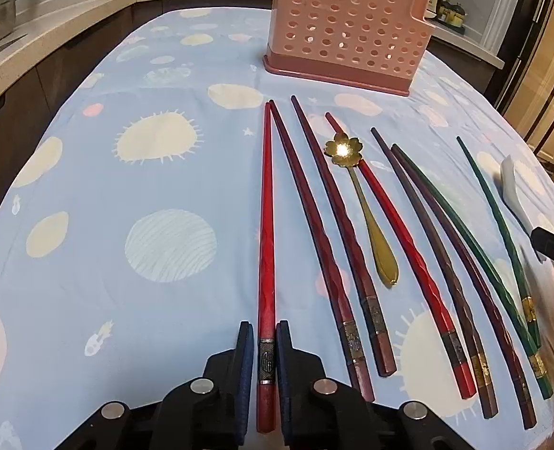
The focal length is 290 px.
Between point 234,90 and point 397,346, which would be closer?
point 397,346

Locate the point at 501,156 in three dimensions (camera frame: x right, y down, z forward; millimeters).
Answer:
(291, -97, 290)

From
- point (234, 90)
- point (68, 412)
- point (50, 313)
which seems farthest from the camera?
point (234, 90)

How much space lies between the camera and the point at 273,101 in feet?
0.797

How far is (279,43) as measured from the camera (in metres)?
0.270

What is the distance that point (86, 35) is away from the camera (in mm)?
413

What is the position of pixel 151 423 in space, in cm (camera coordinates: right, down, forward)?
(-3.4, 5.4, 6.1)

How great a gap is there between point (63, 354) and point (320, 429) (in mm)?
117

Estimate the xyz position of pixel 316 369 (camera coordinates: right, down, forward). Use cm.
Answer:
(1.4, 4.7, 8.7)

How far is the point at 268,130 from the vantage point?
8.51 inches

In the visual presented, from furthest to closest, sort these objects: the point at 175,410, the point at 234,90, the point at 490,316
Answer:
the point at 234,90 → the point at 490,316 → the point at 175,410

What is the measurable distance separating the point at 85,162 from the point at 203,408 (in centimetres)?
18.6

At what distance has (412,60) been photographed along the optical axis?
0.286 m

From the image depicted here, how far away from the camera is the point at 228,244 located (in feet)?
0.490

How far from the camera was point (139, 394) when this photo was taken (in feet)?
0.318

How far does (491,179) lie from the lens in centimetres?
24.5

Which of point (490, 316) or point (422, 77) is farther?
point (422, 77)

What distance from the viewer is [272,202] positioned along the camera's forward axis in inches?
6.70

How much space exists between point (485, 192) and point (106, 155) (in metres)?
0.320

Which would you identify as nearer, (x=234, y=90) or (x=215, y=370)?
(x=215, y=370)

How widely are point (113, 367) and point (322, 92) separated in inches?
11.32

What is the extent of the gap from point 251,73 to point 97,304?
0.266 m

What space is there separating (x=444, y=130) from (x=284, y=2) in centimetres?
21.8
